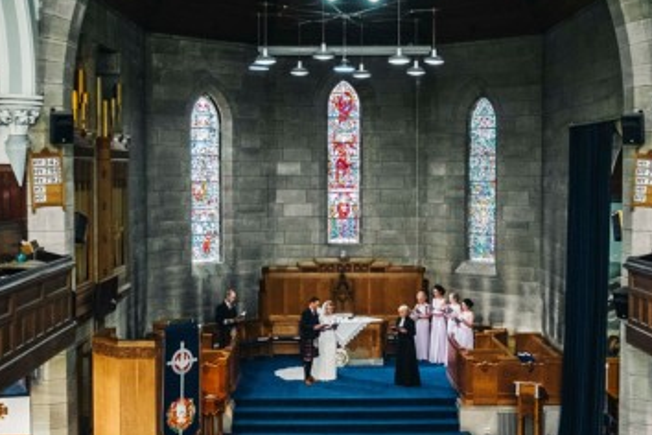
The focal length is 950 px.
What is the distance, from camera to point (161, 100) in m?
18.8

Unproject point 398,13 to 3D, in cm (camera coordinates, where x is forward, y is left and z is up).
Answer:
(1849, -142, 396)

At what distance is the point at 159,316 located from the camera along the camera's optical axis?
18.7m

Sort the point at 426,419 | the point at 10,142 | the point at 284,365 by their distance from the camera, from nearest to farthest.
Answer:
the point at 10,142
the point at 426,419
the point at 284,365

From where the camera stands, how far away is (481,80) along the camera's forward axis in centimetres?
1929

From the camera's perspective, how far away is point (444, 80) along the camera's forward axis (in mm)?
19942

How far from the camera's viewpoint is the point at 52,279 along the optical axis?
429 inches

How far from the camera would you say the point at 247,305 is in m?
20.2

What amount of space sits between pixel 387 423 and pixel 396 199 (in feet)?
21.6

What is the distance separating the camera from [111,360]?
1192 centimetres

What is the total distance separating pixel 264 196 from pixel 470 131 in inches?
180

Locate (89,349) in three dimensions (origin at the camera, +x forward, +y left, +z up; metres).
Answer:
(13.16, 3.22, -1.80)

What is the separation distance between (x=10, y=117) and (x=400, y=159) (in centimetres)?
1044

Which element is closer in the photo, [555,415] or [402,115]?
[555,415]

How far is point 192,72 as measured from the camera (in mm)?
19204

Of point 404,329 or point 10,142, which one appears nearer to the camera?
point 10,142

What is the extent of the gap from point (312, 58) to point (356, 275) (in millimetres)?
4692

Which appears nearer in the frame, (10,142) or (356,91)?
(10,142)

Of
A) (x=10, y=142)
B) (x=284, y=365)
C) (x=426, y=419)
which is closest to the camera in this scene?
(x=10, y=142)

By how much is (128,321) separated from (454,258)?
22.6ft

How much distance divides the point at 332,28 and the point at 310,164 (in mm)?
2921

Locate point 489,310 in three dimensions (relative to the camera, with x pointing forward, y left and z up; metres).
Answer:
(19.17, -3.31, -1.88)

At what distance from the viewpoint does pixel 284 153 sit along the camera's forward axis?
20546mm
